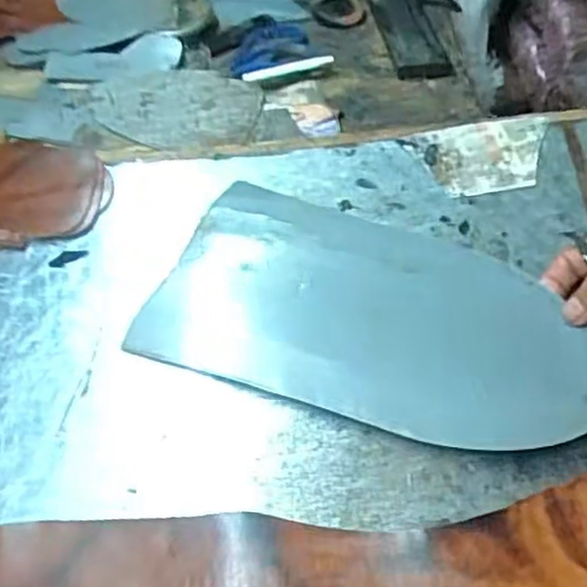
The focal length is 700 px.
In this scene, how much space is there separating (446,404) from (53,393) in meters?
0.252

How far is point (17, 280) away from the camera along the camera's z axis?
0.522 metres

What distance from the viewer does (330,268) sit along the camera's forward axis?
1.652 feet

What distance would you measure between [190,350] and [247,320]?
0.046 metres

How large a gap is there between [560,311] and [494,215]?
0.343 feet

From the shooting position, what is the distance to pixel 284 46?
700 mm

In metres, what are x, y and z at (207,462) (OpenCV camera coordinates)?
(-0.052, 0.102, 0.423)

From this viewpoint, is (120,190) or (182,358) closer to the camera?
(182,358)

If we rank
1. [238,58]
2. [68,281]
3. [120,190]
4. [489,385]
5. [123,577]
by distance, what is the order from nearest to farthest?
[123,577] < [489,385] < [68,281] < [120,190] < [238,58]

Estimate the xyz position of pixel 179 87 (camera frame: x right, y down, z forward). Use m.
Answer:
(-0.107, -0.194, 0.669)

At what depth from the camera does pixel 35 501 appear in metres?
0.416

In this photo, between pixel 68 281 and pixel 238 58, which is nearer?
pixel 68 281

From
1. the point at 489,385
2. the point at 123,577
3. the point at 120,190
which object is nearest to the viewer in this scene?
the point at 123,577

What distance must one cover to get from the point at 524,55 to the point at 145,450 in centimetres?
187.8

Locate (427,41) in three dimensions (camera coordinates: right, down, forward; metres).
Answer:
(0.132, -0.248, 0.690)

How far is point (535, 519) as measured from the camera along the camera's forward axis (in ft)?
1.284

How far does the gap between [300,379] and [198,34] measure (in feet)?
1.371

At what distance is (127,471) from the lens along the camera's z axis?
0.426 meters

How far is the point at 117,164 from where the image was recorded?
588 mm

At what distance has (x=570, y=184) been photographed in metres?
0.533

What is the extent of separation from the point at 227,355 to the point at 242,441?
6.4 cm

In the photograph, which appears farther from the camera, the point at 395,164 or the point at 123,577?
the point at 395,164

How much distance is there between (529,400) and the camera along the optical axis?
42.0 cm
